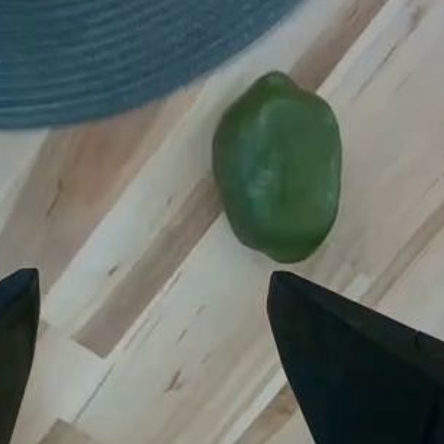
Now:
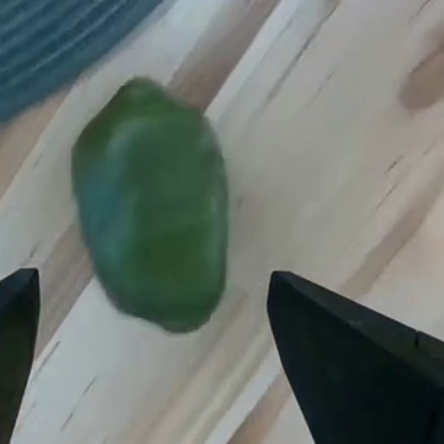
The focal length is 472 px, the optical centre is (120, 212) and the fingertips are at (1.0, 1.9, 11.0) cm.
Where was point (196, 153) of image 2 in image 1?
[323, 126]
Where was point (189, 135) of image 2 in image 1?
[318, 113]
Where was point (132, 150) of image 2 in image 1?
[276, 122]
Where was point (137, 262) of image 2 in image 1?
[274, 203]
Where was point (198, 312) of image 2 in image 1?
[305, 248]
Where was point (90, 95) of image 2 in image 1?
[228, 80]
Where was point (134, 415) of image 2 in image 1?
[234, 335]
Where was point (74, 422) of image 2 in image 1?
[186, 339]
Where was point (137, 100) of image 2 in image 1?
[276, 87]
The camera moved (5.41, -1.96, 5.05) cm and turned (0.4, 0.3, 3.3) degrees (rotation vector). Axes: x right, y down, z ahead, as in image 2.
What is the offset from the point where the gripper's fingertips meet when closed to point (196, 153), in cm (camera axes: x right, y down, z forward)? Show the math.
Same point in image 1: (323, 126)
Lens distortion: small
Without the rotation = (323, 126) rotated by (-0.4, -0.3, -3.3) degrees = (315, 118)
Disparity in x = 315 - 196 = 119 px
Pixels from centre = 315 - 120 = 195 px
Depth = (focal length * move right - pixels from centre * move ahead) / disparity = (472 * 5.41 - 195 * 5.05) / 119 = (2553.52 - 984.75) / 119 = 1568.77 / 119 = 13.2 cm
Right of the camera = (x - centre x) * depth / focal length = (196 - 120) * 13.2 / 472 = 2.1 cm
Down from the camera = (y - centre y) * depth / focal length = (153 - 212) * 13.2 / 472 = -1.6 cm
From the fingertips = (right, down, depth) - fingertips = (2.1, -1.6, 13.2) - (1.0, 1.9, 11.0) = (1.1, -3.5, 2.2) cm
If I closed now, would that point be between the fingertips? no
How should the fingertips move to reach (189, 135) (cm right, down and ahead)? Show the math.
Same point in image 1: (318, 113)
Lens distortion: small
Without the rotation = (318, 113) rotated by (-0.4, -0.3, -3.3) degrees = (309, 106)
Disparity in x = 309 - 189 = 120 px
Pixels from centre = 309 - 120 = 189 px
Depth = (focal length * move right - pixels from centre * move ahead) / disparity = (472 * 5.41 - 189 * 5.05) / 120 = (2553.52 - 954.45) / 120 = 1599.07 / 120 = 13.3 cm
Right of the camera = (x - centre x) * depth / focal length = (189 - 120) * 13.3 / 472 = 1.9 cm
Down from the camera = (y - centre y) * depth / focal length = (135 - 212) * 13.3 / 472 = -2.2 cm
From the fingertips = (right, down, depth) - fingertips = (1.9, -2.2, 13.3) - (1.0, 1.9, 11.0) = (0.9, -4.1, 2.3) cm
If I closed now, would that point be between the fingertips? no
